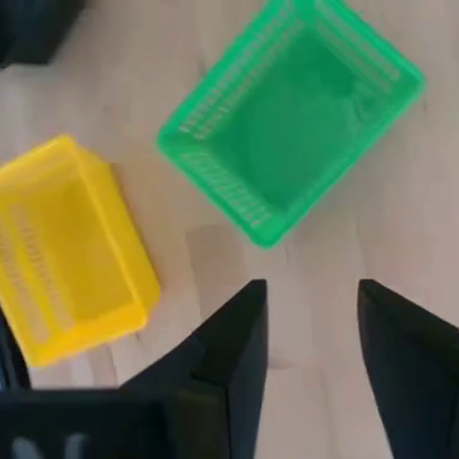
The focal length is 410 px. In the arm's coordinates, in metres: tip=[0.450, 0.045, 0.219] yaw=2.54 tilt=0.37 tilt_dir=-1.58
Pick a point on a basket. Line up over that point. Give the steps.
Basket: pixel (288, 121)
Spot straight below the gripper: (356, 236)
Error right in the image ~ -0.056 m
Error up in the image ~ 0.092 m
Image right, in the arm's axes = (cos(yaw), sin(yaw)) = (cos(2.54), sin(2.54)) = (-0.824, 0.566)
Image up, in the arm's axes = (-sin(yaw), cos(yaw)) = (-0.566, -0.824)
Move = error right * image right + error up * image up = -0.056 * (-0.824, 0.566) + 0.092 * (-0.566, -0.824) = (-0.006, -0.108) m
New position = tip + move = (0.450, 0.045) + (-0.006, -0.108) = (0.444, -0.063) m
Distance to move = sqrt((-0.006)**2 + (-0.108)**2) = 0.108 m
Lined up to begin with (within 0.02 m)? 0.108 >= 0.02, so no
